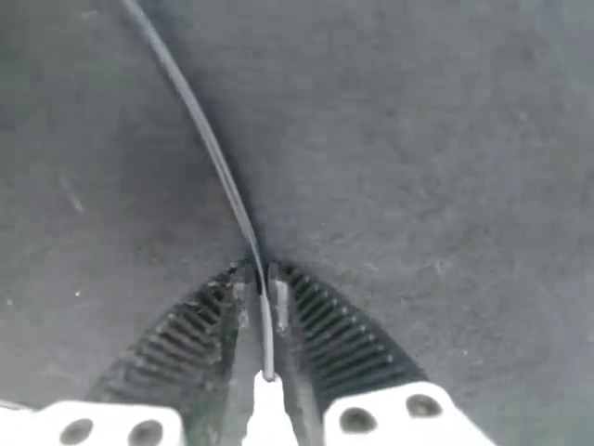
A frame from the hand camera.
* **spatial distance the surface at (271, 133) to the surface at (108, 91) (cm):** 4
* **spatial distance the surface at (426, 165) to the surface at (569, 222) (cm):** 4
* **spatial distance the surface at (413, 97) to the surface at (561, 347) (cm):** 9
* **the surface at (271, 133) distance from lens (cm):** 9
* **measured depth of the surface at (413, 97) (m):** 0.09
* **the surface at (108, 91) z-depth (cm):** 9
